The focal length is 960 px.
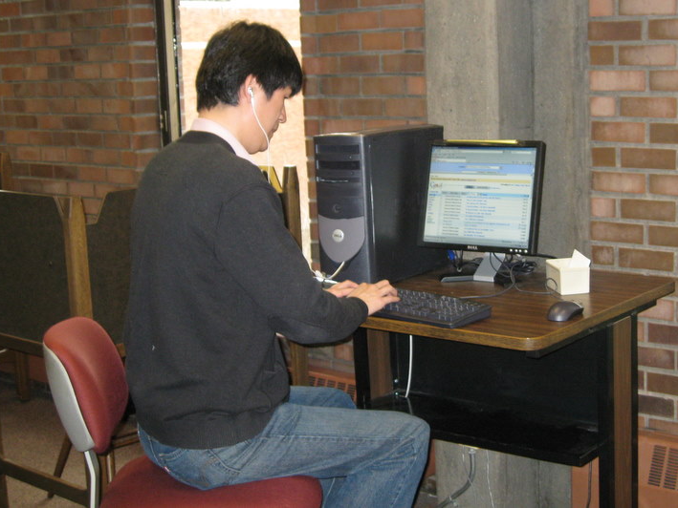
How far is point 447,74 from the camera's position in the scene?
105 inches

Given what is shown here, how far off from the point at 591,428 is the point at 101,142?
2347 millimetres

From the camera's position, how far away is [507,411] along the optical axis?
246 cm

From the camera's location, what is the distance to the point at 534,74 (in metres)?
2.68

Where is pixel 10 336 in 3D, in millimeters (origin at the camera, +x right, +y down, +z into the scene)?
(-1014, 255, 2954)

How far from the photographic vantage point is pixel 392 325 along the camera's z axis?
2134 millimetres

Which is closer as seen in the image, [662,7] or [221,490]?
[221,490]

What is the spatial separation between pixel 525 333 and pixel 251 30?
33.1 inches

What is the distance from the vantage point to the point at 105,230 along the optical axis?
2849 millimetres

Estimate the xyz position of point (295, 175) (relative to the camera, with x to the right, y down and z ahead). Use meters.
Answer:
(-0.14, -0.24, 2.96)

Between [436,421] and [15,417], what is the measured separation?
7.29 feet

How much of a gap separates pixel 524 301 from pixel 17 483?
6.74ft

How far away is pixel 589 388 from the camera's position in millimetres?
2361

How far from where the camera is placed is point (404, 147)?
248 centimetres

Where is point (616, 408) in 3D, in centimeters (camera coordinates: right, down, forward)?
(62, 35, 214)

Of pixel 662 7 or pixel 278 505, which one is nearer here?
pixel 278 505

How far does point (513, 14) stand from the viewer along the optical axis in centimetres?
257

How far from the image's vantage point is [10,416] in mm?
3953

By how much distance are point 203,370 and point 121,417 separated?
13.1 inches

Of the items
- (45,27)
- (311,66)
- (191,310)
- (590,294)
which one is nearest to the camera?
(191,310)

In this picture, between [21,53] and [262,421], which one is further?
[21,53]

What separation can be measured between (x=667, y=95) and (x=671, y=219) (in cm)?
33

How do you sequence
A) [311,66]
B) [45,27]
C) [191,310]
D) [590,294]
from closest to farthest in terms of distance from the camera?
[191,310] < [590,294] < [311,66] < [45,27]
